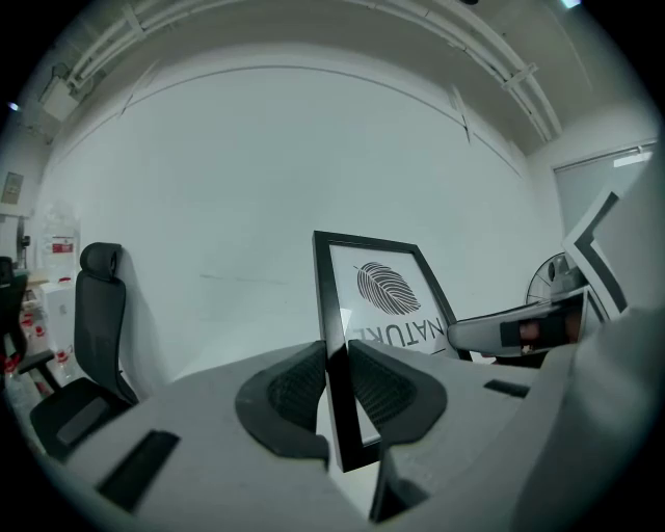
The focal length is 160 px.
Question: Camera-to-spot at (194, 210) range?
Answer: 18.5 in

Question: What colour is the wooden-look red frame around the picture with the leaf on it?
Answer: It isn't red; the frame is black.

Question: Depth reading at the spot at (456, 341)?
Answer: 5.1 in

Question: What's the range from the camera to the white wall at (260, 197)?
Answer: 20.1 in

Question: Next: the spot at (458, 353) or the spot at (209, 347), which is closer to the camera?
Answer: the spot at (458, 353)

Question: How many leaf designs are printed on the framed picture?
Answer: One

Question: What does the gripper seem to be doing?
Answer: Gripping or handling a picture frame

